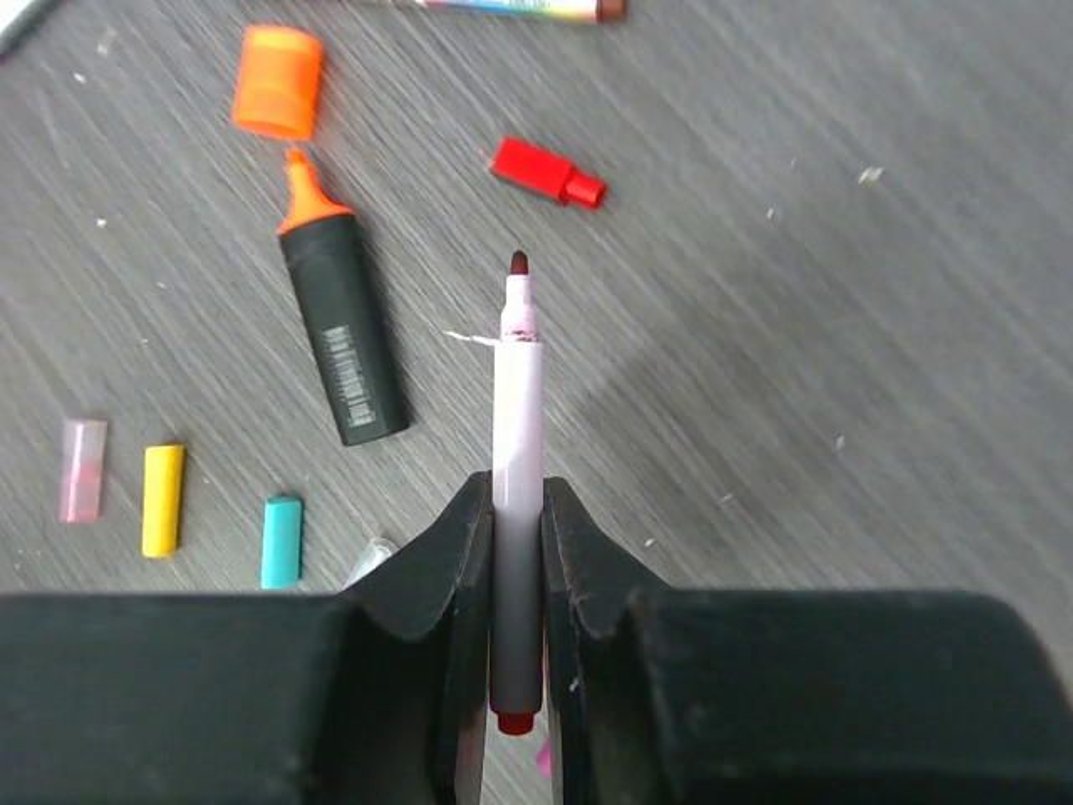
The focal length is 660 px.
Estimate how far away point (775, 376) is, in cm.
19.3
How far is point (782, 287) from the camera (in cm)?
19.1
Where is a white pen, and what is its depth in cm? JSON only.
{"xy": [515, 686], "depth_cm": 10.9}
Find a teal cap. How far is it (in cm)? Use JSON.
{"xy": [280, 552], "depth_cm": 22.7}
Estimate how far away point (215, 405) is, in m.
0.240
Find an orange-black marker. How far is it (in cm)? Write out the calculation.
Location: (326, 255)
Opposite edges: (293, 149), (381, 436)
Span in pixels = sqrt((381 - 293)**2 + (436 - 149)**2) = 300 px
Actual span ~ 9.9 cm
Depth = focal length * actual span / span in pixels = 660 * 9.9 / 300 = 21.8 cm
